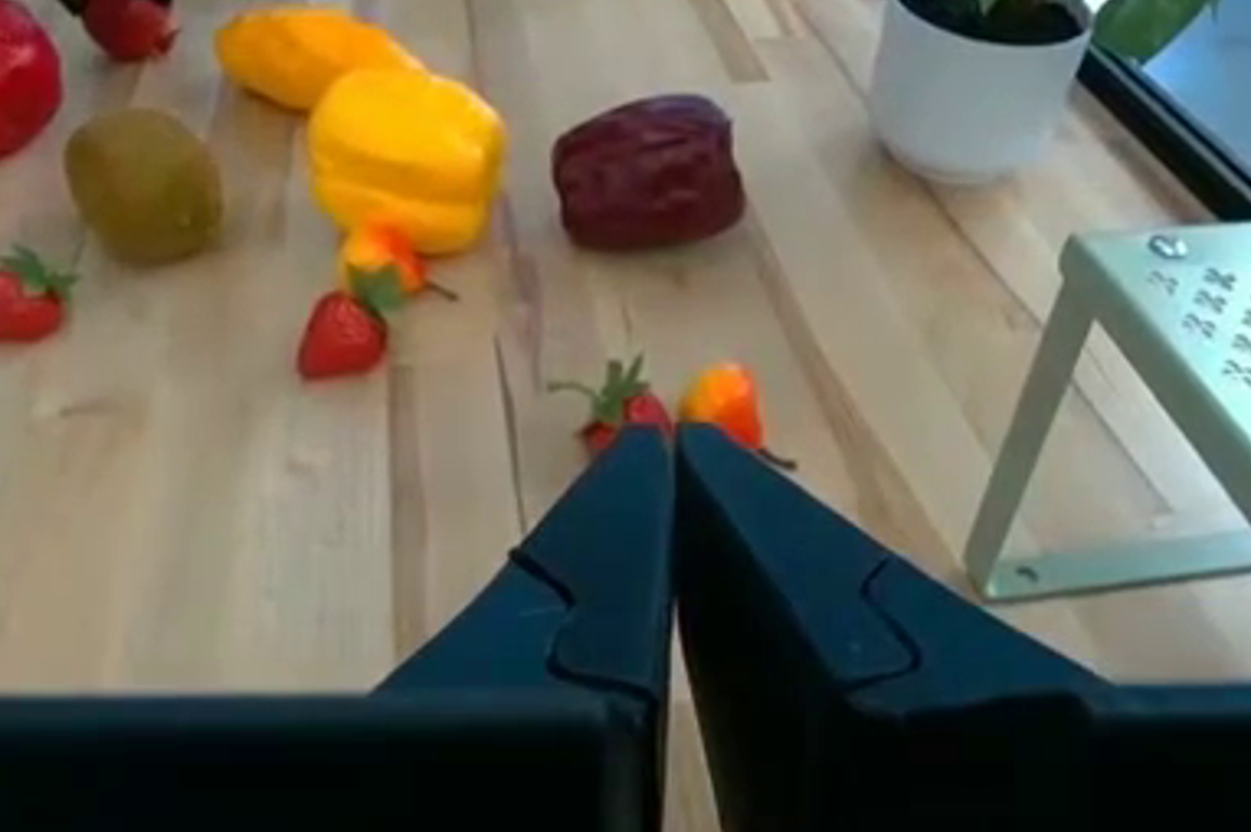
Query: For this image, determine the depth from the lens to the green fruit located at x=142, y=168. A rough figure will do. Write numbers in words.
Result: seventeen inches
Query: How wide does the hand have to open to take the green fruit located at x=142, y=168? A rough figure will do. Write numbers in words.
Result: two inches
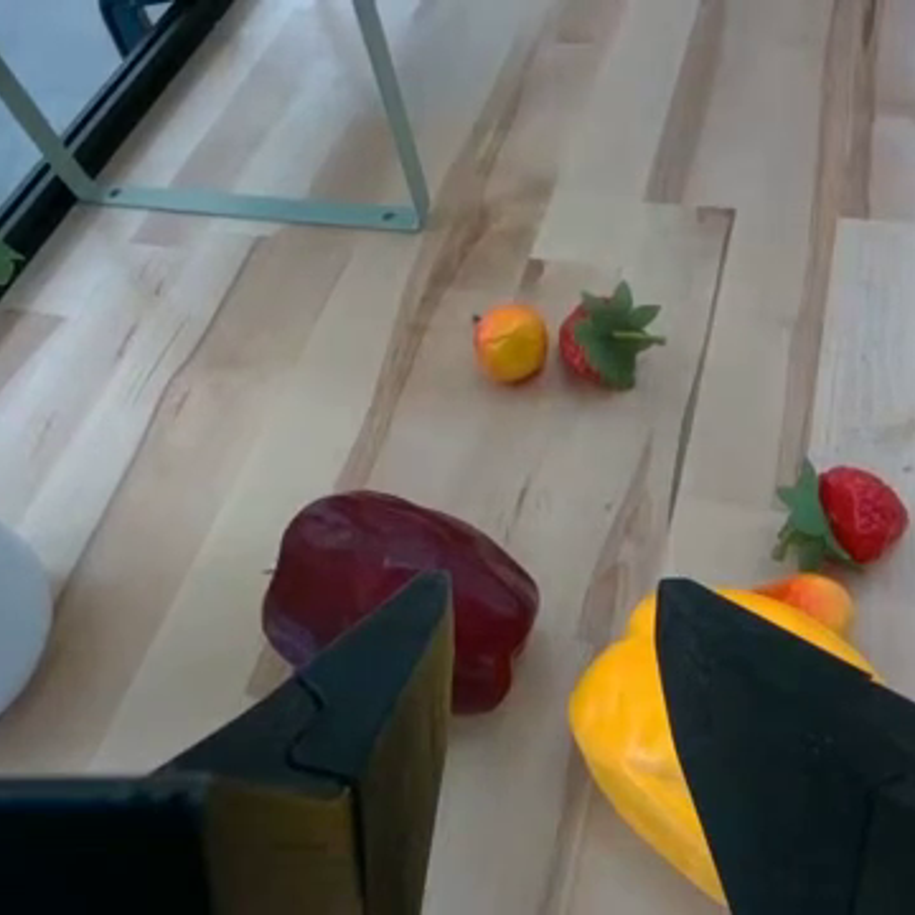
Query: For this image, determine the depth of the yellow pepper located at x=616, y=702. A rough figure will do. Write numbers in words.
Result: eight inches
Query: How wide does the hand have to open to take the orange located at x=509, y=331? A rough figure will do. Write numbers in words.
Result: one inch
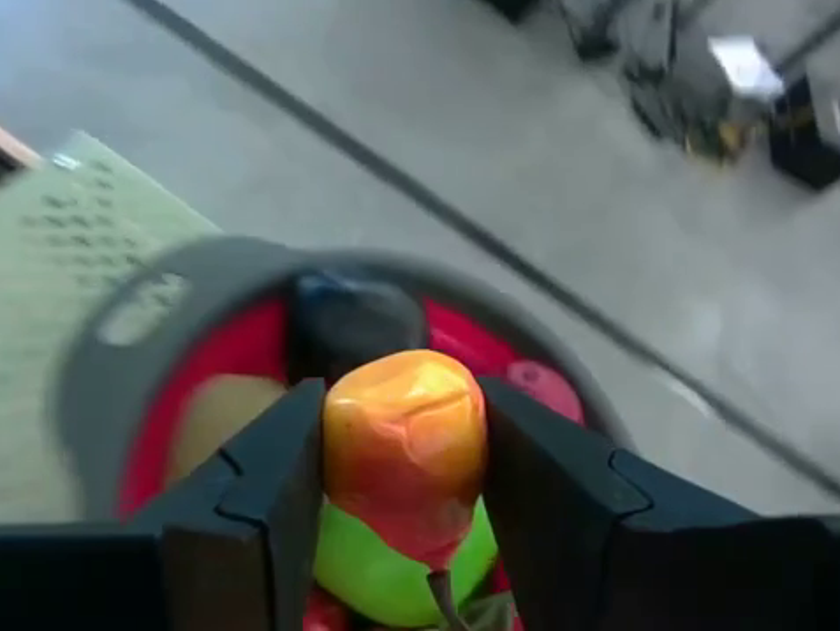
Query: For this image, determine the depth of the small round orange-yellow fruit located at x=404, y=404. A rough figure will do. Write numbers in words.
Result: four inches
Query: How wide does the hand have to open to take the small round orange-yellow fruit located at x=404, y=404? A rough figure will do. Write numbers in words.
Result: one inch
